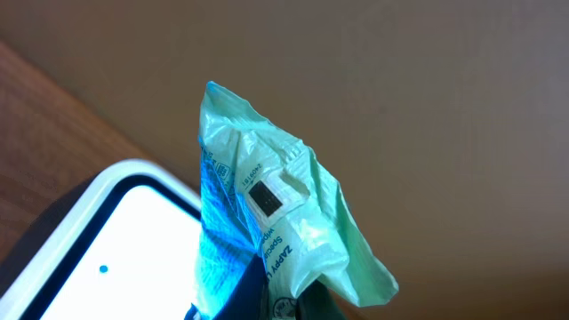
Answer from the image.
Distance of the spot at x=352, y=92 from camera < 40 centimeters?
Yes
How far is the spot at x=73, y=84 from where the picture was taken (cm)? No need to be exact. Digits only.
22
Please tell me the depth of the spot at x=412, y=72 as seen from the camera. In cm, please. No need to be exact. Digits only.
22
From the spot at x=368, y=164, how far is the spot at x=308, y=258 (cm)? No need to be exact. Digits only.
23
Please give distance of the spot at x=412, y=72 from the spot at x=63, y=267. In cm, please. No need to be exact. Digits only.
24
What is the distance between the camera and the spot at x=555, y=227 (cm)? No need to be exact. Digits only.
35
